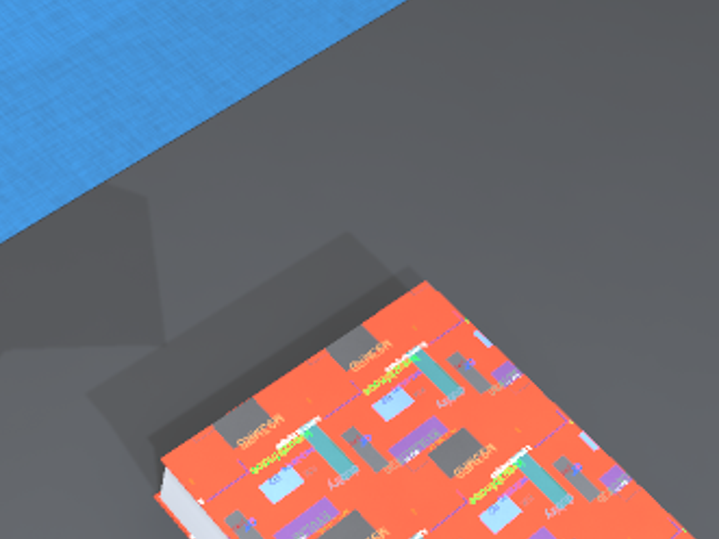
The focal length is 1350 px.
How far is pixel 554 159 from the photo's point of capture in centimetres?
69.9

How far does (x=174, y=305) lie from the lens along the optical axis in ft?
1.958

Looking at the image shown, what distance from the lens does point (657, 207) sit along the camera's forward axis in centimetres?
69.4

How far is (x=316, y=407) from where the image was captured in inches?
21.37

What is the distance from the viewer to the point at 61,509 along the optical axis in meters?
0.528

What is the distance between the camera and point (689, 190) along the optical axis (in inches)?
27.79

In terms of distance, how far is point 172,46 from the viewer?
5.660 ft
